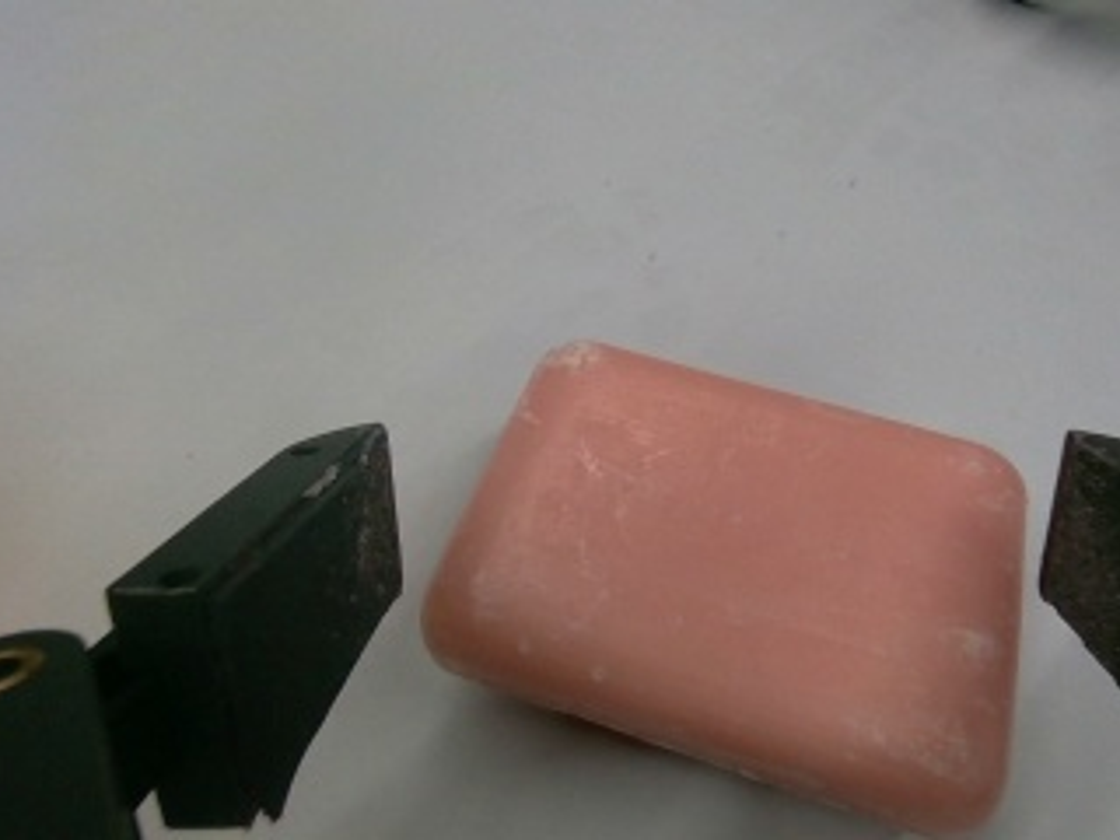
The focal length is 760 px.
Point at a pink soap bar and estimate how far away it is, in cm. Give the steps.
Position in the image: (729, 579)
Edges: (480, 488), (1017, 660)
Span in pixels = √((1017 - 480)² + (660 - 488)²) = 564 px
Physical span ≈ 7.3 cm
Distance from the camera = focal length · physical span / span in pixels = 760 · 7.3 / 564 = 9.8 cm
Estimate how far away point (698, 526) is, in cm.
10.2
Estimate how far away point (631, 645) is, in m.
0.094
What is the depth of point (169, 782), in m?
0.064
